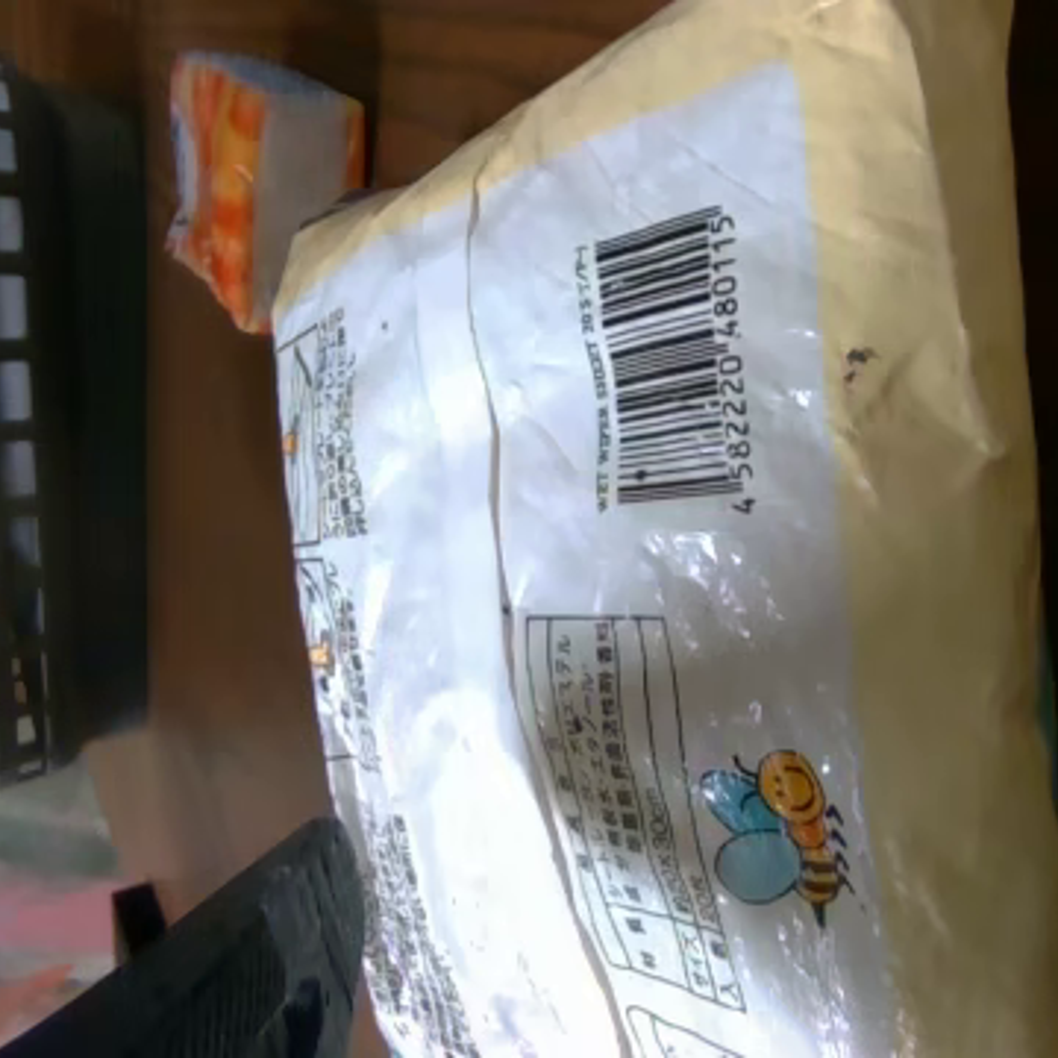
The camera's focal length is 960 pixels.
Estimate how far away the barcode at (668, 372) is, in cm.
8.8
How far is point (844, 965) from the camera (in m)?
0.079
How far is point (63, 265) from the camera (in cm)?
39.3
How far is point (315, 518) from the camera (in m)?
0.136
